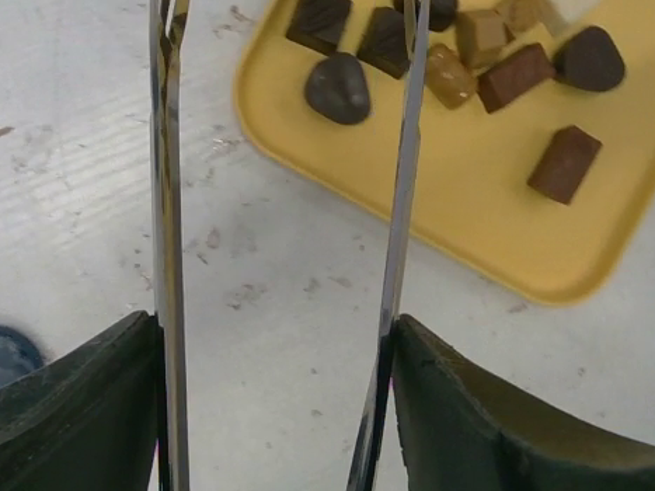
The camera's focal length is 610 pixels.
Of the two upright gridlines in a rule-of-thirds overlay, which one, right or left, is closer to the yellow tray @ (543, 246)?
right
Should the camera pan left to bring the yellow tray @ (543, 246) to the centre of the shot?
no
